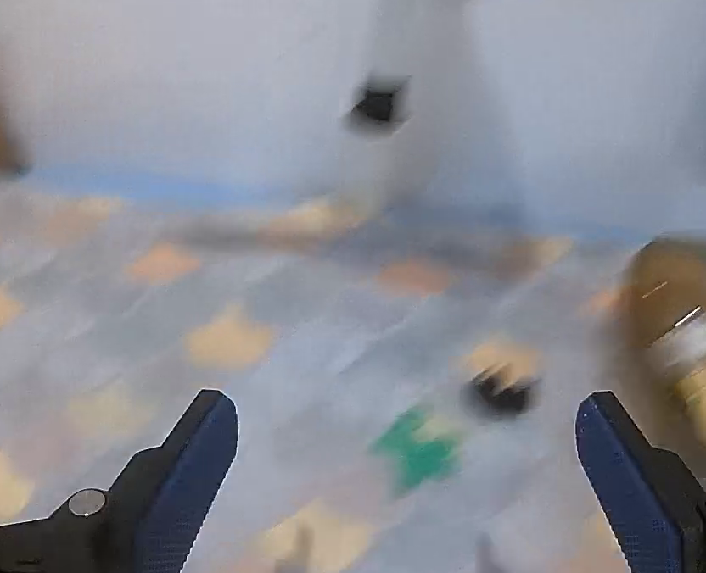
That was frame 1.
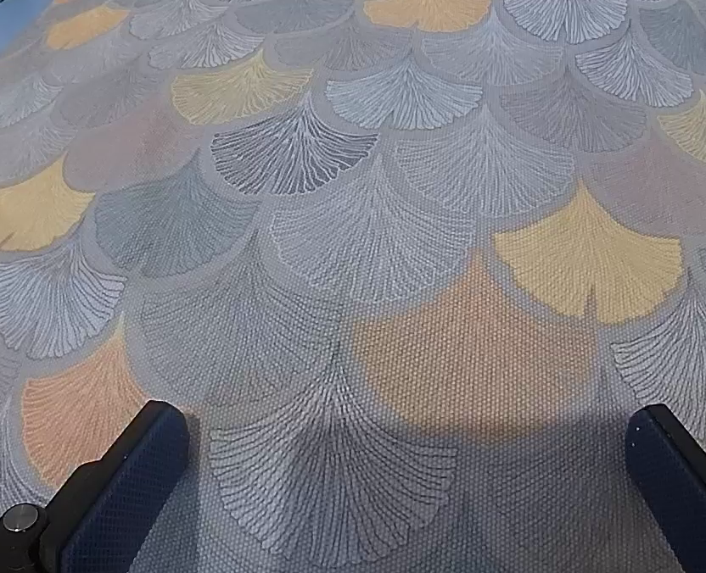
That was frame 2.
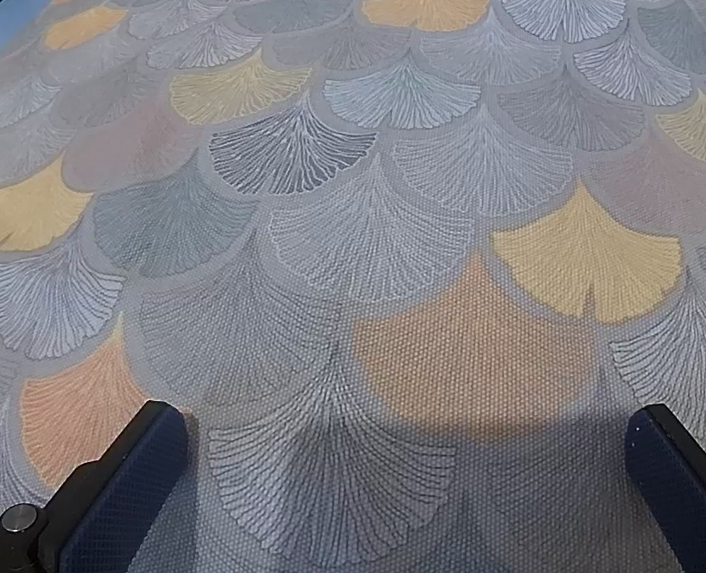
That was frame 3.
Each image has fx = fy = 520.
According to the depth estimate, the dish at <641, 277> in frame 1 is 36.6 cm from the camera.
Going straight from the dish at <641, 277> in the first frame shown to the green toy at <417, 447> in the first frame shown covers 22.3 cm.
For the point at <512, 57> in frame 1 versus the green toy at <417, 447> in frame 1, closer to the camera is the green toy at <417, 447> in frame 1.
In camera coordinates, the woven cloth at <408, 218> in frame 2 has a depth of 14.6 cm.
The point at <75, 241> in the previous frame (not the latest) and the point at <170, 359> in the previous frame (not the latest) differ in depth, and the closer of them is the point at <170, 359> in the previous frame (not the latest).
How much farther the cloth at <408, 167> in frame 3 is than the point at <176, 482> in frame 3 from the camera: 5.1 cm.
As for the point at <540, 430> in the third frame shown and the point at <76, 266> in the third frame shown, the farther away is the point at <76, 266> in the third frame shown.
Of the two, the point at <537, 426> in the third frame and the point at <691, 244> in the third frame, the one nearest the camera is the point at <537, 426> in the third frame.
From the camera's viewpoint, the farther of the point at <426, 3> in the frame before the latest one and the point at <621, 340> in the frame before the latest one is the point at <426, 3> in the frame before the latest one.
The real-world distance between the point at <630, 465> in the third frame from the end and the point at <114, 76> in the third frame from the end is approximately 46.5 cm.
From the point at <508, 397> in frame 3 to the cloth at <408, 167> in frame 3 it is 7.8 cm.
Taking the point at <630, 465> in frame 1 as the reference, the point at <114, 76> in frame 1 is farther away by 31.8 cm.
